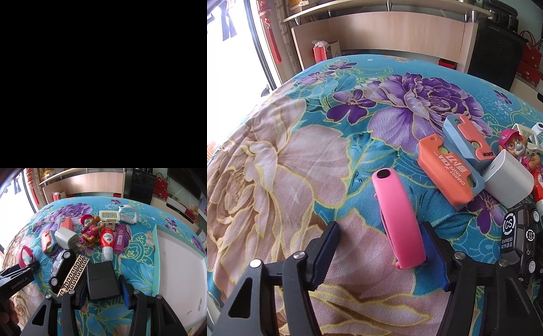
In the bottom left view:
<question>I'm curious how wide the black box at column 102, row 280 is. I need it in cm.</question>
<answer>approx. 3.8 centimeters</answer>
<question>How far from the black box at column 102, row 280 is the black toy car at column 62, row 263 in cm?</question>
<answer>approx. 6.1 centimeters</answer>
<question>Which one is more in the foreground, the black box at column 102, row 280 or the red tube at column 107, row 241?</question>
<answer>the black box</answer>
